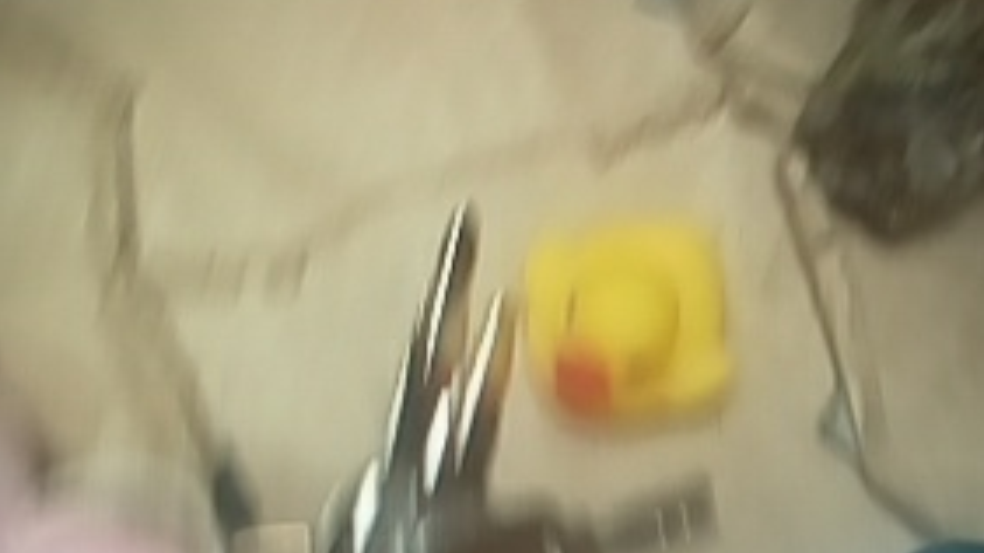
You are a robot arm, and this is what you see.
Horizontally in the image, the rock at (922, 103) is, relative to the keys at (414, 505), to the right.
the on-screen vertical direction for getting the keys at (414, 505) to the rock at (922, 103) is up
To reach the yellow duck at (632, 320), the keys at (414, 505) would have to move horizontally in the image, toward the right.
